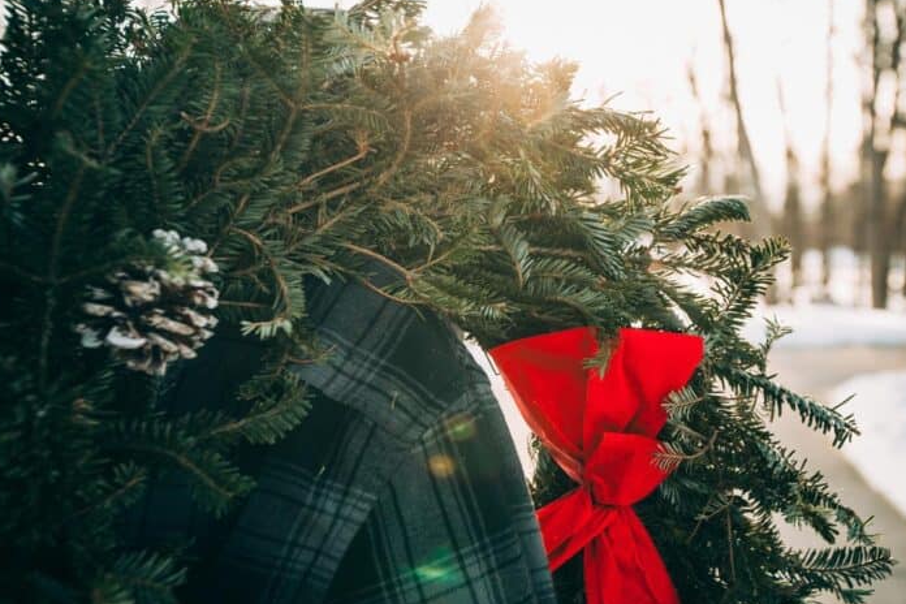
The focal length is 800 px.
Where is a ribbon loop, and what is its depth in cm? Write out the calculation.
Position in the image: (622, 469)
Edges: (591, 491), (658, 447)
Span in the image = sqrt((658 - 591)^2 + (491 - 447)^2) = 80 px
Physical span: about 5.2 cm
Distance from the camera = focal length * physical span / span in the image = 800 * 5.2 / 80 = 52.0 cm
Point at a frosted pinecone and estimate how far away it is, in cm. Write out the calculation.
Position in the image: (154, 307)
Edges: (90, 348), (214, 262)
Span in the image = sqrt((214 - 90)^2 + (348 - 262)^2) = 151 px
Physical span: about 6.8 cm
Distance from the camera = focal length * physical span / span in the image = 800 * 6.8 / 151 = 36.0 cm
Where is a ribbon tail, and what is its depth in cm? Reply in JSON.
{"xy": [630, 598], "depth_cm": 53.0}
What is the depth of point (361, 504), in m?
0.46
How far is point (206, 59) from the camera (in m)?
0.39
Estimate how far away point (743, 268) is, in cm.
55.8
